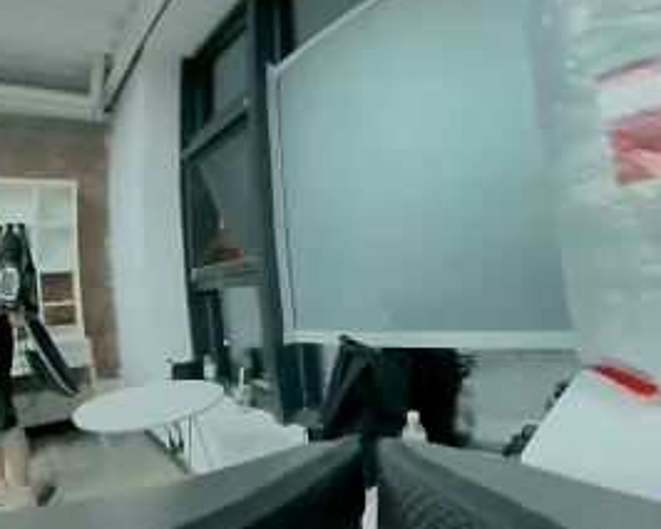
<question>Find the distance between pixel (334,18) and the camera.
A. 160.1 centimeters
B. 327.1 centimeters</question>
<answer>A. 160.1 centimeters</answer>
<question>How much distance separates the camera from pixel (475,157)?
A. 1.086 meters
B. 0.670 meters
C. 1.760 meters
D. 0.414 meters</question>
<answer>A. 1.086 meters</answer>
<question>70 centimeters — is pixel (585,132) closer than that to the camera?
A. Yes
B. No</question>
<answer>A. Yes</answer>
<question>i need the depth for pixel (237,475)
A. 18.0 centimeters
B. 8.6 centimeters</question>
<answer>B. 8.6 centimeters</answer>
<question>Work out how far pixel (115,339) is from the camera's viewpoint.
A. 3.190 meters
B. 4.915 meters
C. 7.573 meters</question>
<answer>A. 3.190 meters</answer>
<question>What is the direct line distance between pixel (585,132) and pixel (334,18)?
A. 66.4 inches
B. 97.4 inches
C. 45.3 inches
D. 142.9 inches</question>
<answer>A. 66.4 inches</answer>
